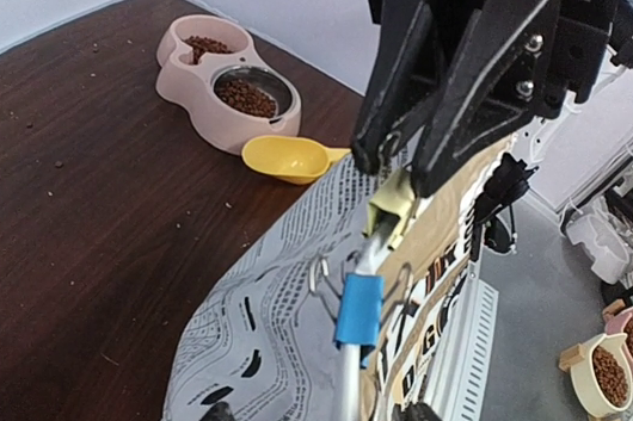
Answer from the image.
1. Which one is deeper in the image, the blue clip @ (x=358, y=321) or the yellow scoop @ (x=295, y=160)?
The yellow scoop.
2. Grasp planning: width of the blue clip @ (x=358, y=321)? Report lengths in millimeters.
11 mm.
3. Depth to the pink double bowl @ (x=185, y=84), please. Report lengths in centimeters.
50.6 cm.
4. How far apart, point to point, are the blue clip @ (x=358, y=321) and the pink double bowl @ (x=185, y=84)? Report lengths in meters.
0.486 m.
